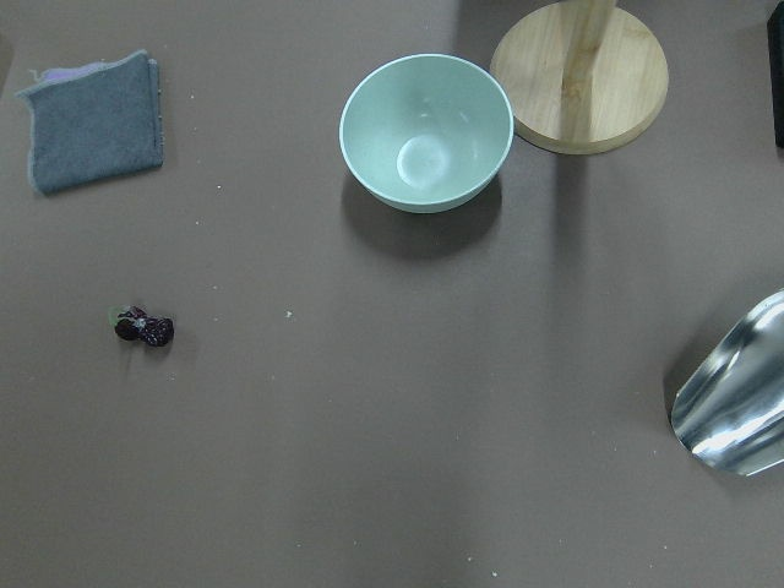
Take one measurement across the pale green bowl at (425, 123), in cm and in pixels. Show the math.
Physical size ≈ 13.0 cm
Edges: (368, 189), (485, 72)
Size in pixels = √((485 − 368)² + (189 − 72)²) = 165 px
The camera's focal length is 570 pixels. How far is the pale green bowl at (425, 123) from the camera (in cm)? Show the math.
Distance from the camera = focal length × physical size ÷ size in pixels = 570 × 13.0 ÷ 165 = 44.9 cm
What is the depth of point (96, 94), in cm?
53.8
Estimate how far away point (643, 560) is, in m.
0.387
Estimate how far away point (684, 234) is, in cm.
44.9
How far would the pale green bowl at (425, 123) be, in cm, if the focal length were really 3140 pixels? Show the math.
Distance from the camera = focal length × physical size ÷ size in pixels = 3140 × 13.0 ÷ 165 = 247.4 cm
